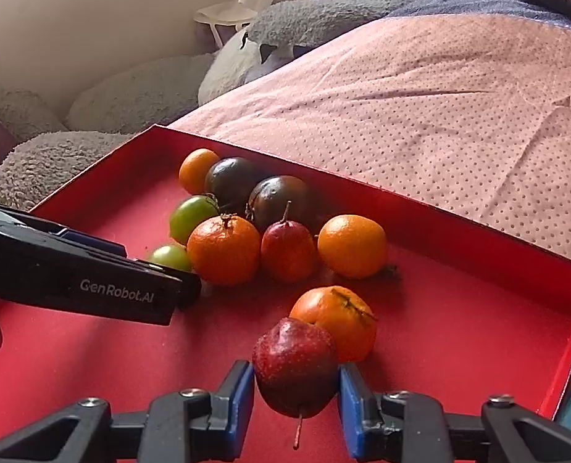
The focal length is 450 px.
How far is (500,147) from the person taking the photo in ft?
1.000

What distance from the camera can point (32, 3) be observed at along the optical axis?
94.0 centimetres

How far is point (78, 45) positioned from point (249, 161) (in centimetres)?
103.3

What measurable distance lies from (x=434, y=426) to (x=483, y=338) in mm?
138

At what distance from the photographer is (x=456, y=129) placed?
1.079ft

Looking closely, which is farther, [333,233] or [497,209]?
[497,209]

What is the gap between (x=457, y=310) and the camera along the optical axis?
0.705ft

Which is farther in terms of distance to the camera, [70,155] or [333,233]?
[70,155]

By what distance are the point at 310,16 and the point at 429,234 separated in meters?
0.708

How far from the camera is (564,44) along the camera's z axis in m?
0.393

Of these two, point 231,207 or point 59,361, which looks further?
point 231,207

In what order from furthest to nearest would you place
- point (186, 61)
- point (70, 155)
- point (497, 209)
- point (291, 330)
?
point (186, 61)
point (70, 155)
point (497, 209)
point (291, 330)

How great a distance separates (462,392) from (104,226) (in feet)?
0.862

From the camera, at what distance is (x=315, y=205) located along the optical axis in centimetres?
26.9

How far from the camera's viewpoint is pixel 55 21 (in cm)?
99.8

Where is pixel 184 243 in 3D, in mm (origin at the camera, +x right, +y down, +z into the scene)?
(-61, 7, 273)

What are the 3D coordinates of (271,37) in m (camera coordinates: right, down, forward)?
(-0.029, -0.377, 0.839)

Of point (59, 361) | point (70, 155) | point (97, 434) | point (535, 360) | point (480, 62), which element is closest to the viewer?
point (97, 434)

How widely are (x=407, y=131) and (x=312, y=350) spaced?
0.818ft

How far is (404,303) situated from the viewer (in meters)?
0.225

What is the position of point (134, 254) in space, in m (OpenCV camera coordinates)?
(-0.099, 0.014, 0.291)

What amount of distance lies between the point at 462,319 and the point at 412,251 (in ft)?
0.172

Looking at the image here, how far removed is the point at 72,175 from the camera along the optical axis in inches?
28.85
